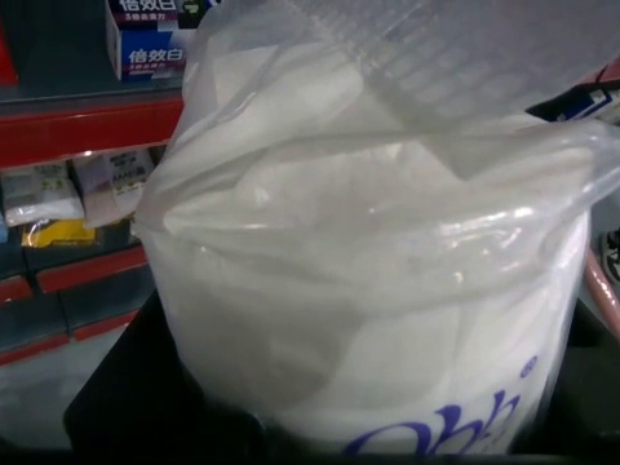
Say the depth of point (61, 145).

32.2 centimetres

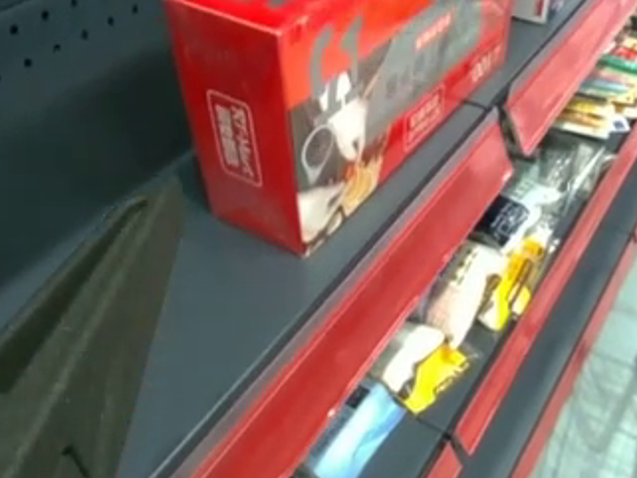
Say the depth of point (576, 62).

50.3 centimetres

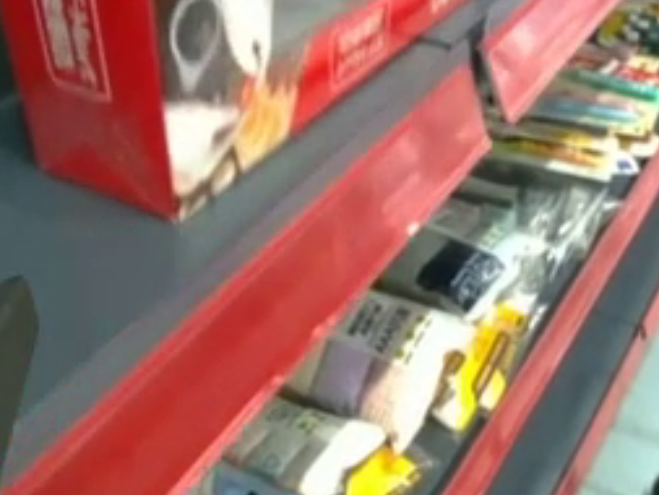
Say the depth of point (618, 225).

103.2 centimetres

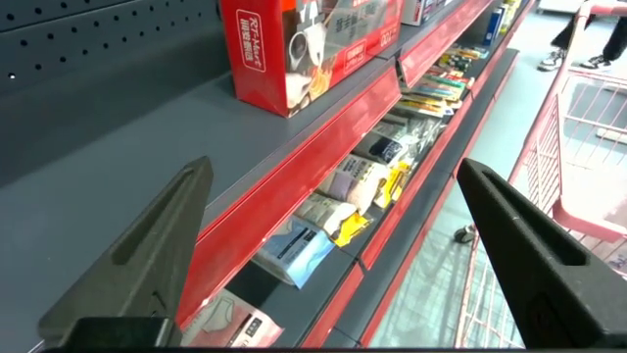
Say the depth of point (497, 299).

114.3 centimetres

